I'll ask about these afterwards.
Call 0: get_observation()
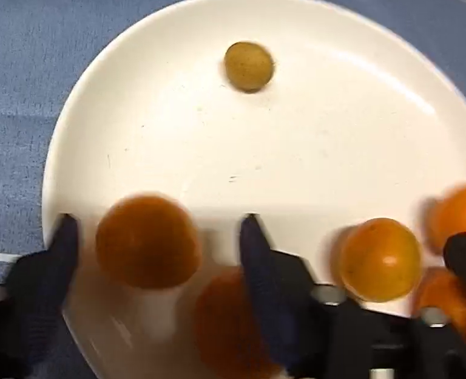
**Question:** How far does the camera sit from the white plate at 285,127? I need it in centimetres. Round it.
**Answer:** about 20 centimeters

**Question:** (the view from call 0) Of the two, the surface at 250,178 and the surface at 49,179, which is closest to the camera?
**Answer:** the surface at 49,179

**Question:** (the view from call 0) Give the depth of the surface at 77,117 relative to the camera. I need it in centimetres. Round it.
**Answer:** about 14 centimeters

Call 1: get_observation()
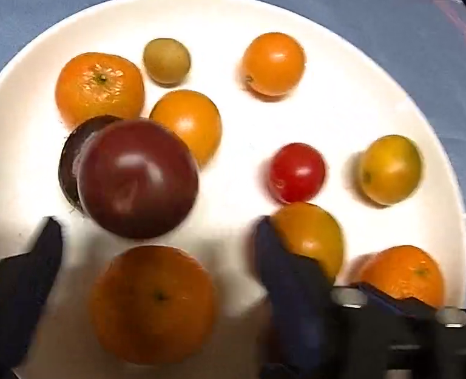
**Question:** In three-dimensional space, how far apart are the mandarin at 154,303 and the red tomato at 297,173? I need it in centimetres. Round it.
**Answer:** about 9 centimeters

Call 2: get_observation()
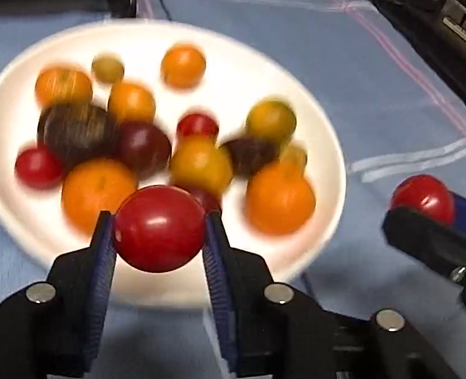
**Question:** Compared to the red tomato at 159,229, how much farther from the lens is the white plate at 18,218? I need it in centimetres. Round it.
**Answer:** about 6 centimeters

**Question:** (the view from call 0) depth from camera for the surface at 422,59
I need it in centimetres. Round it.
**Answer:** about 22 centimeters

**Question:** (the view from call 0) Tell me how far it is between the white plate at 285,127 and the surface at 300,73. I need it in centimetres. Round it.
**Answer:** about 4 centimeters

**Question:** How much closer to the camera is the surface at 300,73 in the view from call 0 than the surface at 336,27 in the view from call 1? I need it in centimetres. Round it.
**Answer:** 9 centimeters

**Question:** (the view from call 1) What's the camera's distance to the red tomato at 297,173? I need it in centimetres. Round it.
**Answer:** about 17 centimeters

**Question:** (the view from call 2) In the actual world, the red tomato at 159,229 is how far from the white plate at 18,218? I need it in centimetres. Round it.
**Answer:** about 11 centimeters

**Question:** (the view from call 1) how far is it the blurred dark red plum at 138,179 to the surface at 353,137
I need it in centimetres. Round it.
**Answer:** about 16 centimeters

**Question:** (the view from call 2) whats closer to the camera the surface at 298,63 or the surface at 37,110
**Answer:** the surface at 37,110

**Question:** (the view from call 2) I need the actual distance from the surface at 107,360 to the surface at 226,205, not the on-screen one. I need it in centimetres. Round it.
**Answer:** about 12 centimeters

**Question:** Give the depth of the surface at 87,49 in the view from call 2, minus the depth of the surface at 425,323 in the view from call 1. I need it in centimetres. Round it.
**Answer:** 20 centimeters

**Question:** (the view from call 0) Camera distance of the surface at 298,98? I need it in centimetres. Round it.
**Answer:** about 21 centimeters

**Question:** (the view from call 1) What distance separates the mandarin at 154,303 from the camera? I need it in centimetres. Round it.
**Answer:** about 11 centimeters

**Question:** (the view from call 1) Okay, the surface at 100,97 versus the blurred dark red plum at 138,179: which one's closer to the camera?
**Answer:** the blurred dark red plum at 138,179

